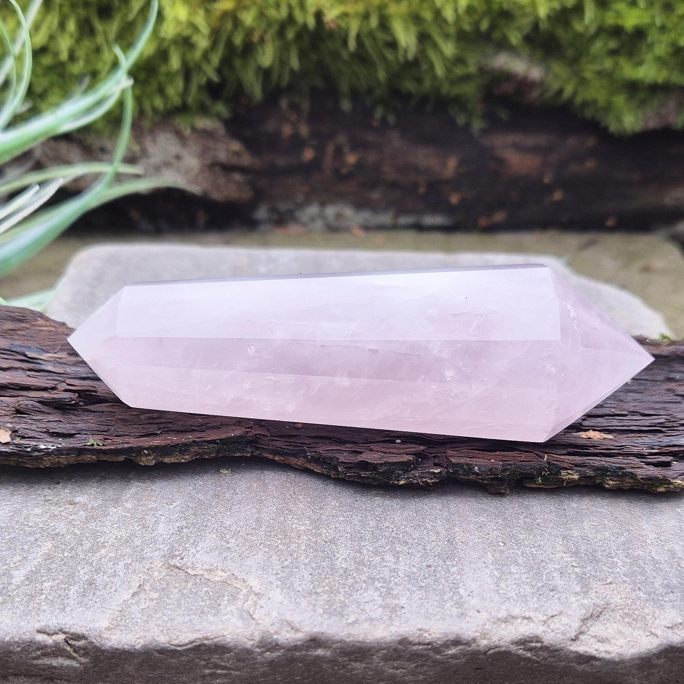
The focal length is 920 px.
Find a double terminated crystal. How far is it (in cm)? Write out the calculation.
Position in the image: (369, 351)
Endpoints: (69, 339), (648, 355)
Span in the image = √((648 - 69)² + (355 - 339)²) = 579 px
Physical span ≈ 10.4 cm
Distance from the camera = focal length × physical span / span in the image = 920 × 10.4 / 579 = 16.5 cm
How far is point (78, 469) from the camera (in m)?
0.17
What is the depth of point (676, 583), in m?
0.15
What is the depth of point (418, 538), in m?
0.16
